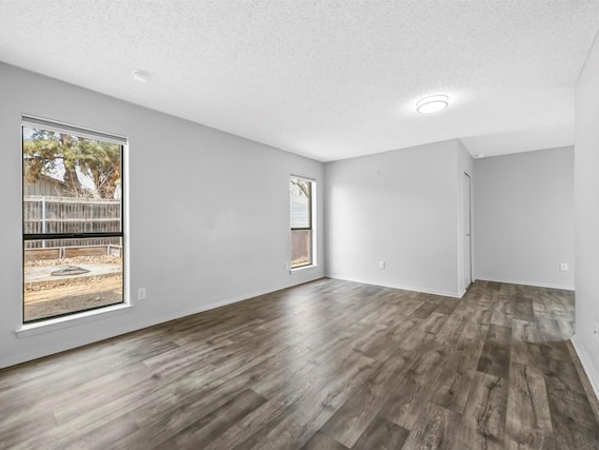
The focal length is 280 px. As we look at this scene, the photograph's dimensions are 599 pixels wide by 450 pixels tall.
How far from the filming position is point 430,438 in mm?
1533

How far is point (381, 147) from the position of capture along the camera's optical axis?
15.8ft

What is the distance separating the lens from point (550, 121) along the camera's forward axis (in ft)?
12.0

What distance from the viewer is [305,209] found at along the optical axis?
575 cm

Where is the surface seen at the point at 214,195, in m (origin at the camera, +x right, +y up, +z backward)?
(-1.17, 0.40, -3.74)

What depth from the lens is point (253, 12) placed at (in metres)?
1.69

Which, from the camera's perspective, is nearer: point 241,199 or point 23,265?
point 23,265

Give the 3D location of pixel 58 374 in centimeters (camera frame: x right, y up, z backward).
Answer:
(-188, -116, -208)

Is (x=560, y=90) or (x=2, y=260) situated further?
(x=560, y=90)

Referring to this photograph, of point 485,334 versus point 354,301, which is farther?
point 354,301

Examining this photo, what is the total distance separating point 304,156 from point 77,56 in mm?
3783

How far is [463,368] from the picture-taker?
2280mm

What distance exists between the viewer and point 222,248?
12.7 feet

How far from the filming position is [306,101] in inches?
116

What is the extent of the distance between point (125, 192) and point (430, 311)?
395 centimetres

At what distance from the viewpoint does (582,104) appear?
2454 mm

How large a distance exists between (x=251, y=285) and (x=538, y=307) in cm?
405

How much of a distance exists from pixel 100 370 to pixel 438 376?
8.67 feet

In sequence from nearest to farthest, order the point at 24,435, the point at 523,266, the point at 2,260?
the point at 24,435 → the point at 2,260 → the point at 523,266

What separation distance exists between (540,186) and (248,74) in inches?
219

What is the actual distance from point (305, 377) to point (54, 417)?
1616 millimetres

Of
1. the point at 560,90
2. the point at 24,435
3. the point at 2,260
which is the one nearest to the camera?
the point at 24,435

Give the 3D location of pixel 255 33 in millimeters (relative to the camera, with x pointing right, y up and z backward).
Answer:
(-305, 1304, -1875)
